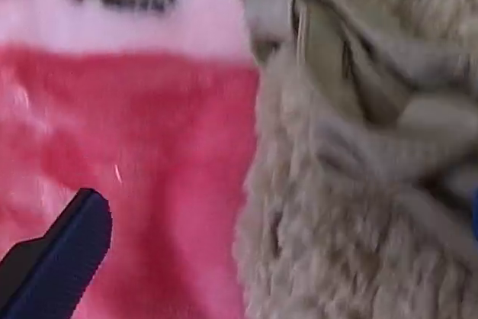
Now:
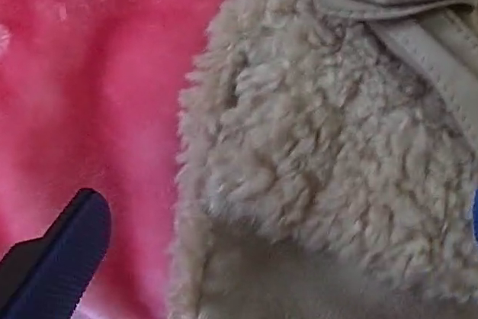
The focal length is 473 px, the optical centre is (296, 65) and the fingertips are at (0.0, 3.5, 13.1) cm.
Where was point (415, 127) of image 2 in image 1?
[444, 264]
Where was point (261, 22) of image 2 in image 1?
[289, 177]
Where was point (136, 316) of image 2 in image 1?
out of view
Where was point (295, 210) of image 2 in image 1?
out of view
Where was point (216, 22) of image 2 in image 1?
[250, 177]
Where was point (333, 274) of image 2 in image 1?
out of view
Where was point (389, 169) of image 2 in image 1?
[422, 306]
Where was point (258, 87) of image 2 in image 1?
[296, 239]
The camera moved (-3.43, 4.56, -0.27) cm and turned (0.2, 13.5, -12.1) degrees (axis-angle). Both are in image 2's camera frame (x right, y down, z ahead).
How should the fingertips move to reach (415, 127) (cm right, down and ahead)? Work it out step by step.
Same point in image 1: (444, 264)
Lens distortion: too large to triangulate
Depth ~ 14.1 cm
Right of the camera = (x - centre x) * depth / focal length = (415 - 296) * 14.1 / 473 = 3.5 cm
Down from the camera = (y - centre y) * depth / focal length = (127 - 65) * 14.1 / 473 = 1.8 cm
Offset = (right, down, depth) - fingertips = (3.5, 1.8, 14.1) - (0.0, 3.5, 13.1) = (3.5, -1.7, 1.0) cm
Would the fingertips close on that exact spot? maybe
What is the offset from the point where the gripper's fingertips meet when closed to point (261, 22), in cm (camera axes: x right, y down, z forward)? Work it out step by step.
Same point in image 1: (289, 177)
Lens distortion: small
Corrected for the turn = (289, 177) rotated by (-0.2, -13.5, 12.1) degrees = (151, 167)
Disparity in y = 167 - 22 = 145 px
Pixels from centre = 167 - 65 = 102 px
Depth = (focal length * move down - pixels from centre * move ahead) / disparity = (473 * 4.56 - 102 * (-0.27)) / 145 = (2156.88 - (-27.54)) / 145 = 2184.42 / 145 = 15.1 cm
Right of the camera = (x - centre x) * depth / focal length = (261 - 296) * 15.1 / 473 = -1.1 cm
Down from the camera = (y - centre y) * depth / focal length = (22 - 65) * 15.1 / 473 = -1.4 cm
Offset = (right, down, depth) - fingertips = (-1.1, -1.4, 15.1) - (0.0, 3.5, 13.1) = (-1.1, -4.9, 2.0) cm
Would the fingertips close on that exact spot? no
